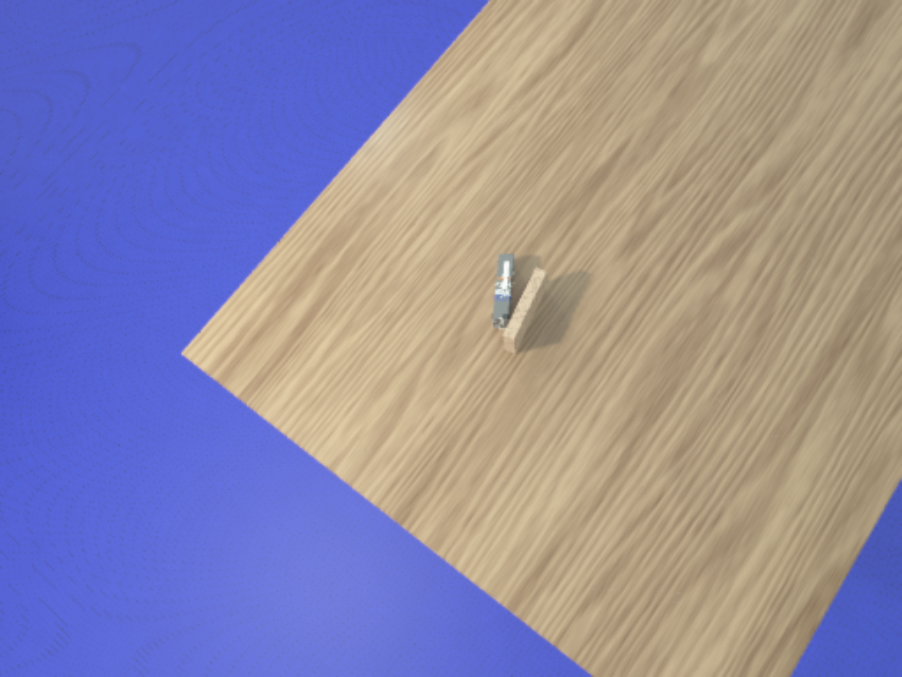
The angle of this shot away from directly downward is 21°.
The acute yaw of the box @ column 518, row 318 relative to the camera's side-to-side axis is 64°.
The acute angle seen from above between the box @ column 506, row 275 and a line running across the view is 84°.
